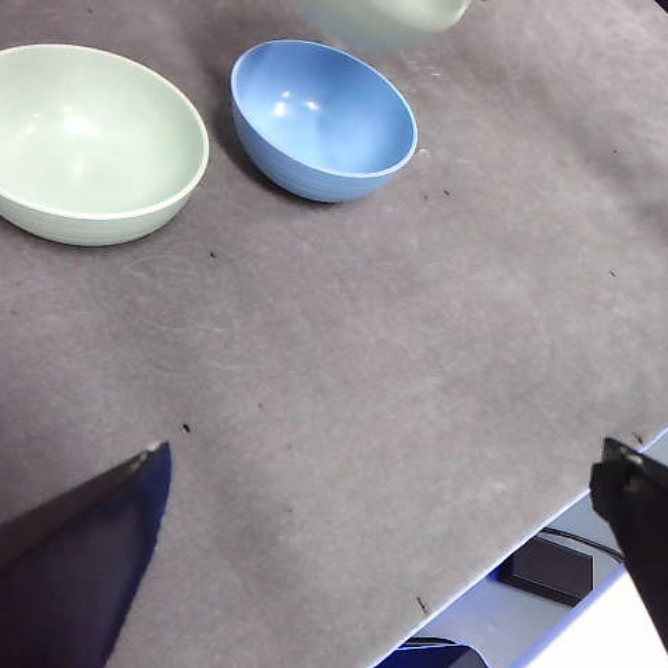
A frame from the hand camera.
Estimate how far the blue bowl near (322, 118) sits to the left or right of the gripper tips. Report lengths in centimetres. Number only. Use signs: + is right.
-5.0

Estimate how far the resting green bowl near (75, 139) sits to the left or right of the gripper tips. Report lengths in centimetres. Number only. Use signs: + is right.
-19.6

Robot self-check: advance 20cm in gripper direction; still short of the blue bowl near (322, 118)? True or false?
true

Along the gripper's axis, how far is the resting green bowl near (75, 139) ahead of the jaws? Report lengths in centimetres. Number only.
30.5

